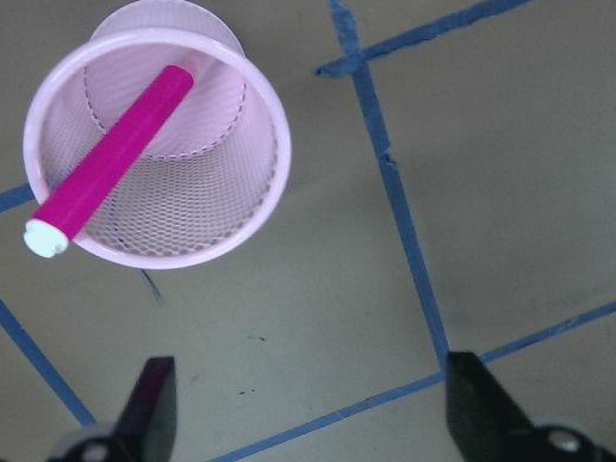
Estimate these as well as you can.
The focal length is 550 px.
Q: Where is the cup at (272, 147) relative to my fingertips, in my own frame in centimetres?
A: 1.0 left, then 6.3 up, then 5.6 forward
